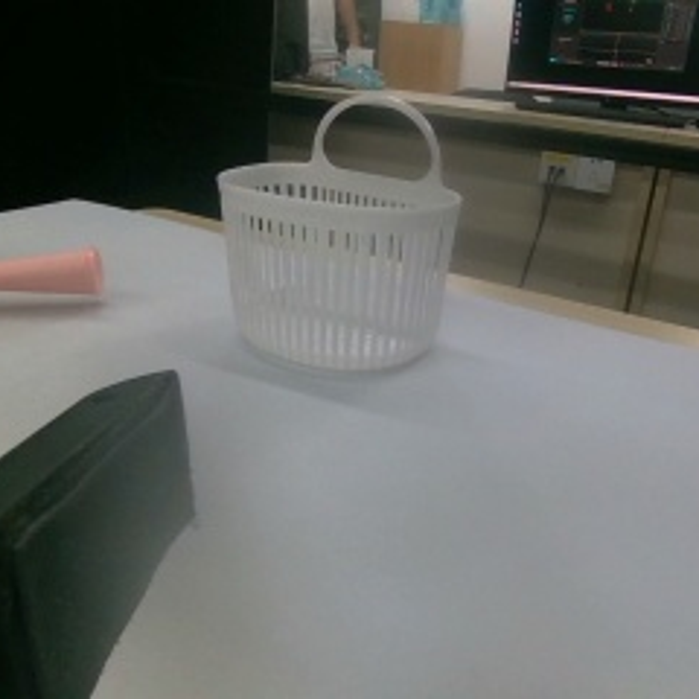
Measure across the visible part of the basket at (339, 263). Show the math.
Actual size ≈ 13.0 cm
Edges: (225, 249), (456, 221)
Size in pixels = √((456 - 225)² + (249 - 221)²) = 233 px
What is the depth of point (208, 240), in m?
0.56
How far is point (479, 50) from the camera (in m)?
2.11
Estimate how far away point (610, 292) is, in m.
1.54
